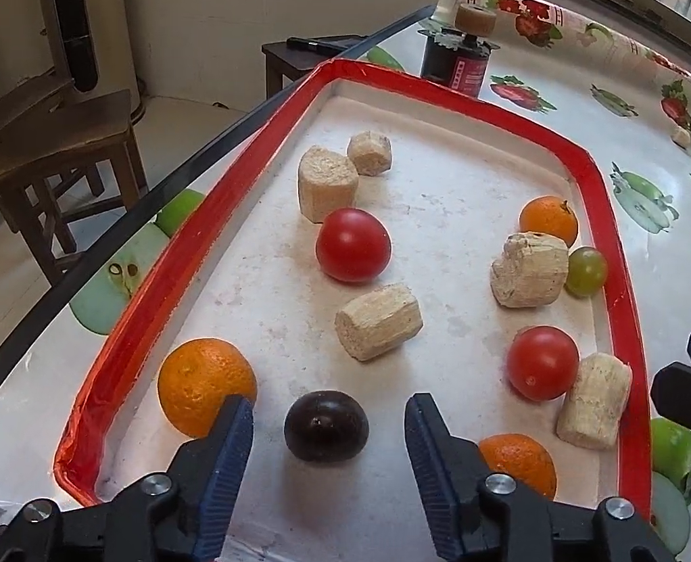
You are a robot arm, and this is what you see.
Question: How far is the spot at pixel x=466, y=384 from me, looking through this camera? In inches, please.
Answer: 6.4 inches

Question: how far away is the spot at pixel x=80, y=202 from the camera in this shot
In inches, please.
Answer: 49.9 inches

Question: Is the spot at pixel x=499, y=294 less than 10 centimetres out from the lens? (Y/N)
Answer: N

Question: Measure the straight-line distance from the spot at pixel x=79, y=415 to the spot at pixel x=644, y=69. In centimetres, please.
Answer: 76.0 centimetres

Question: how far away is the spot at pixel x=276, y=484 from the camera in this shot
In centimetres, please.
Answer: 13.0 centimetres

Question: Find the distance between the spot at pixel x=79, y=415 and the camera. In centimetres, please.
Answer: 10.7 centimetres

